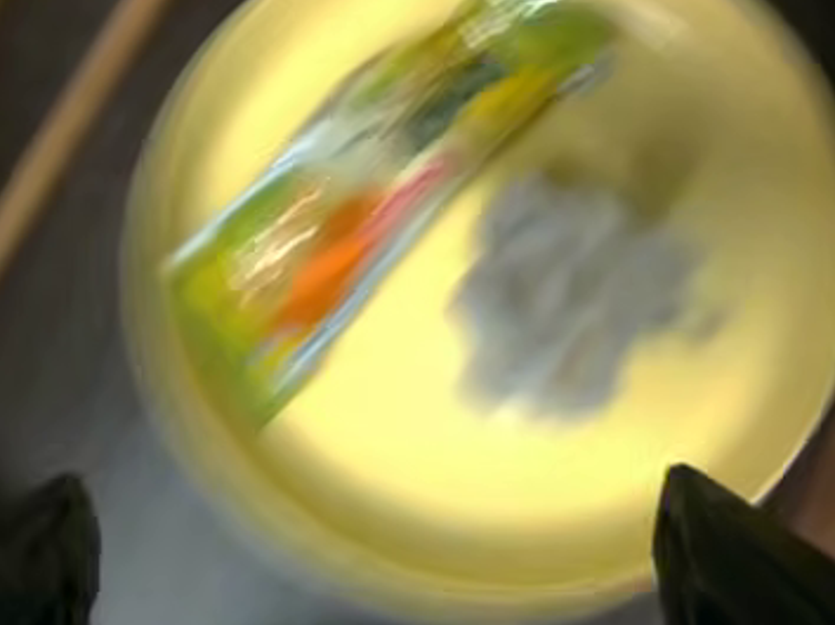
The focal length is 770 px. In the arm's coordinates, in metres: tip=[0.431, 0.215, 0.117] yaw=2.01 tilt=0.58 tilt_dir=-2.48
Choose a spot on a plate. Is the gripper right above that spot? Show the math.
Plate: at (470, 517)
Going straight down, the gripper lands at: (425, 442)
Offset right in the image ≈ 0.012 m
Offset up in the image ≈ -0.019 m
Image right, in the arm's axes = (cos(yaw), sin(yaw)) = (cos(2.01), sin(2.01)) = (-0.425, 0.905)
Image up, in the arm's axes = (-sin(yaw), cos(yaw)) = (-0.905, -0.425)
Move = offset right · image right + offset up · image up = 0.012 · (-0.425, 0.905) + (-0.019) · (-0.905, -0.425) = (0.012, 0.019) m
New position = tip + move = (0.431, 0.215) + (0.012, 0.019) = (0.443, 0.234) m
Length of the move = √(0.012² + 0.019²) = 0.022 m
Lined up (within 0.02 m)? 0.022 ≥ 0.02, so no
